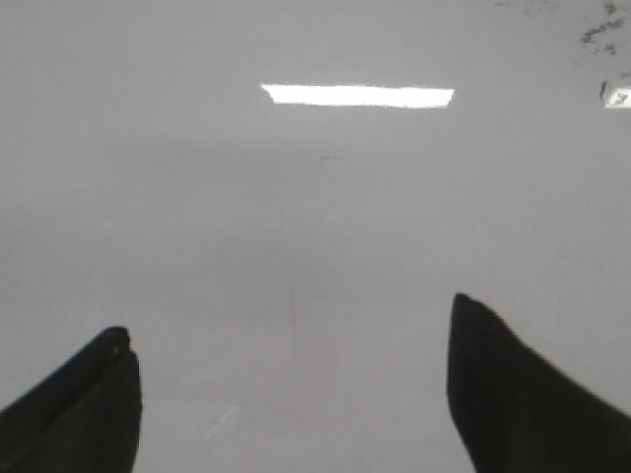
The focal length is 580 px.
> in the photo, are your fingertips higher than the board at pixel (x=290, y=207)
nope
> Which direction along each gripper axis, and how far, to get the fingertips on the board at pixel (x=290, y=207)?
0.2 cm left / 5.1 cm down / 22.4 cm forward
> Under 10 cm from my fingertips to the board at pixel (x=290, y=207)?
nope
